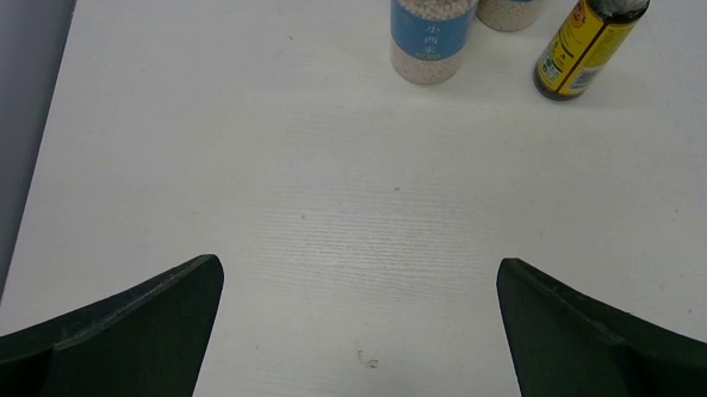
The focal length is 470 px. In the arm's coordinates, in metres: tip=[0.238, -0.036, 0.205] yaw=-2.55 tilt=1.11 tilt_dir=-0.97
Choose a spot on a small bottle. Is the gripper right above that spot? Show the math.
Small bottle: pixel (605, 14)
Going straight down, the gripper lands at: (373, 298)
Offset right in the picture ≈ 0.136 m
Offset up in the picture ≈ 0.156 m
Picture right, in the arm's axes = (cos(yaw), sin(yaw)) = (cos(-2.55), sin(-2.55)) = (-0.830, -0.558)
Picture up, in the arm's axes = (-sin(yaw), cos(yaw)) = (0.558, -0.830)
Move = offset right × picture right + offset up × picture up = 0.136 × (-0.830, -0.558) + 0.156 × (0.558, -0.830) = (-0.026, -0.205) m
Goal = tip + move = (0.238, -0.036) + (-0.026, -0.205) = (0.212, -0.241) m
Distance to move = √((-0.026)² + (-0.205)²) = 0.207 m
Lined up (within 0.02 m)? 0.207 ≥ 0.02, so no
